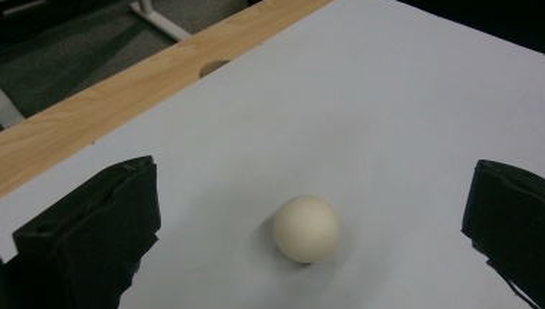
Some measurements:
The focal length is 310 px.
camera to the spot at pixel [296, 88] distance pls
The spot at pixel [296, 88] sits about 30.0 cm away.
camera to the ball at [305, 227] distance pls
The ball at [305, 227] sits about 17.0 cm away.
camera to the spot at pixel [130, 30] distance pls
The spot at pixel [130, 30] sits about 151.2 cm away.
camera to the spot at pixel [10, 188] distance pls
The spot at pixel [10, 188] sits about 25.2 cm away.
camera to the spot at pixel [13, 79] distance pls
The spot at pixel [13, 79] sits about 128.4 cm away.
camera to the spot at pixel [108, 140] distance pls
The spot at pixel [108, 140] sits about 25.6 cm away.
